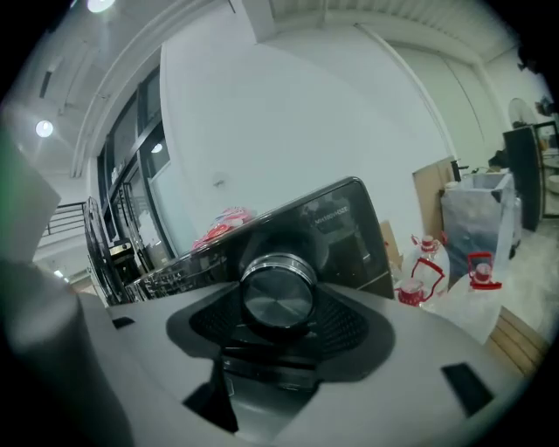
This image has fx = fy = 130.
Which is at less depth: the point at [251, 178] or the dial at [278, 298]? The dial at [278, 298].
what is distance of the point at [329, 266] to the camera 9.8 cm.
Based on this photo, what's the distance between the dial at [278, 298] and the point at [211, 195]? 100.8 cm.
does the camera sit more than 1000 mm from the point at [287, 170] No.
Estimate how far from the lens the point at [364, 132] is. 68.3 cm.
